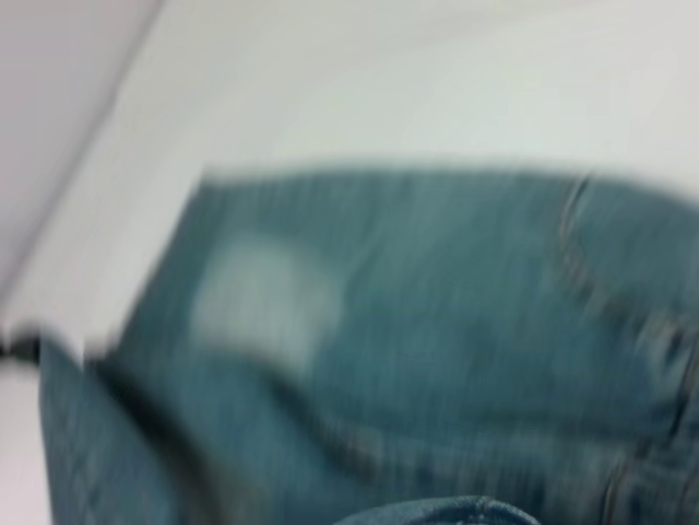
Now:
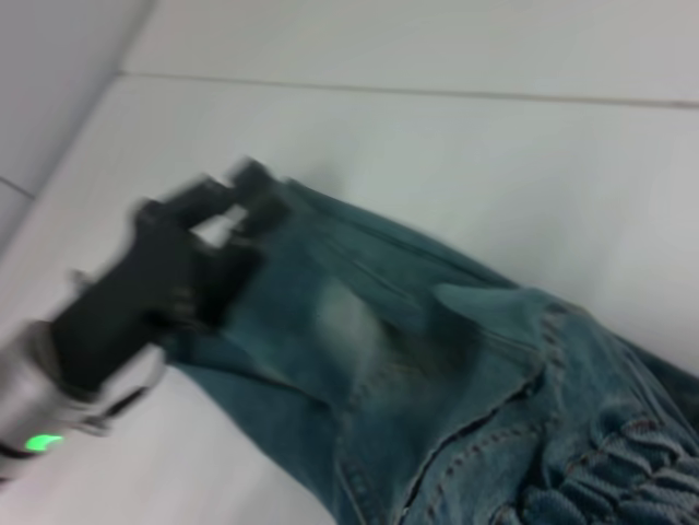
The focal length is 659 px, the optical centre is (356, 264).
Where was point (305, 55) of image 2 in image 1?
[256, 78]
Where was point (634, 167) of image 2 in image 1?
[555, 79]
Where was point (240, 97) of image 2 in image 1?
[202, 131]
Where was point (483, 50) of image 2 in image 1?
[410, 24]
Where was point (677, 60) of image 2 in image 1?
out of view
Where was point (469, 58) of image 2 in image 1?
[398, 34]
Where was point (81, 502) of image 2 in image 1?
out of view
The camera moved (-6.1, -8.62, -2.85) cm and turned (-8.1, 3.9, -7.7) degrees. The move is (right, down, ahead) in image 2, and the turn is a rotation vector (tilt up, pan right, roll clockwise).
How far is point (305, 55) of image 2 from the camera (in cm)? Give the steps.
Same point in image 1: (256, 78)
Lens distortion: small
Without the rotation = (256, 78) rotated by (8.1, -3.9, 7.7) degrees = (237, -46)
Parallax in y = -46 - 55 = -101 px
Pixels from centre = -46 - 264 = -310 px
Depth = (focal length * move down - pixels from centre * move ahead) / parallax = (659 * (-8.62) - (-310) * (-2.85)) / (-101) = (-5680.58 - 883.5) / (-101) = -6564.08 / (-101) = 65.0 cm
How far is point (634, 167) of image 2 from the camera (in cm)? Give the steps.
Same point in image 1: (555, 79)
Lens distortion: small
Without the rotation = (555, 79) rotated by (8.1, -3.9, 7.7) degrees = (545, 6)
Parallax in y = 6 - 167 = -161 px
Pixels from centre = 6 - 264 = -258 px
Depth = (focal length * move down - pixels from centre * move ahead) / parallax = (659 * (-8.62) - (-258) * (-2.85)) / (-161) = (-5680.58 - 735.3) / (-161) = -6415.88 / (-161) = 39.9 cm
